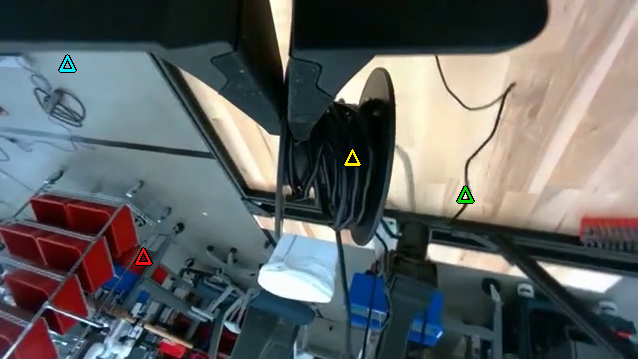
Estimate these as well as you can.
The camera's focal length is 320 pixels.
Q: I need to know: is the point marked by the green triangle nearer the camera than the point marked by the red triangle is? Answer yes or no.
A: yes
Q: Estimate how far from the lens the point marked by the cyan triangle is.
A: approximately 1.82 meters
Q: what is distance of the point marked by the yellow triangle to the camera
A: approximately 0.12 meters
